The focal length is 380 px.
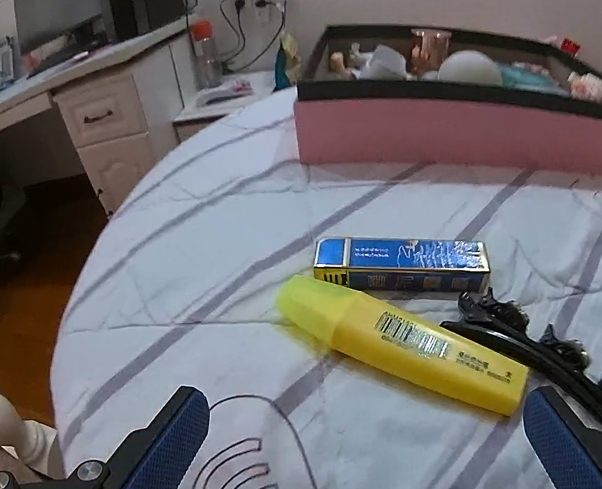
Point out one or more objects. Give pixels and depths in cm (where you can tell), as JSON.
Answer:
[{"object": "yellow highlighter", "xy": [403, 346], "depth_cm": 12.9}, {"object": "black hair clip", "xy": [548, 352], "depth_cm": 11.9}, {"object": "monitor", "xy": [57, 7]}, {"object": "blue box", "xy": [403, 266], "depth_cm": 15.9}, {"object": "pink storage box", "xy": [471, 133], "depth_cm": 22.5}]

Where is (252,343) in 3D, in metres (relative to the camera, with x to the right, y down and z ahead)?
(-0.020, 0.040, 0.151)

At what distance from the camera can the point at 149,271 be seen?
191 millimetres

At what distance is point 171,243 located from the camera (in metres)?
0.21

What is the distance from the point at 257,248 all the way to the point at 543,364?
0.14m

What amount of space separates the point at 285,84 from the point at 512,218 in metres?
1.15

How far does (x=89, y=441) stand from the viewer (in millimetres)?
124

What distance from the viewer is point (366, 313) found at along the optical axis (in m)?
0.14

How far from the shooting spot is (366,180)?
0.23 meters

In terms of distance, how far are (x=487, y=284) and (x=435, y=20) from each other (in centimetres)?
132.5

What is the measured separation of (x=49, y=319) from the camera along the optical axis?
3.803ft

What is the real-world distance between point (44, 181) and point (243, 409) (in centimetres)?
238.4

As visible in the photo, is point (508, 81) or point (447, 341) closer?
point (447, 341)

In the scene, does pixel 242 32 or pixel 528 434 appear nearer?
pixel 528 434

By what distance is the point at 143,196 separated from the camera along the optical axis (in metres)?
0.25

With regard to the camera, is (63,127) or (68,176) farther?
(68,176)

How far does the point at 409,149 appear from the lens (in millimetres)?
240

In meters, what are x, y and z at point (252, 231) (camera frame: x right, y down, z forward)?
(-0.026, -0.007, 0.204)
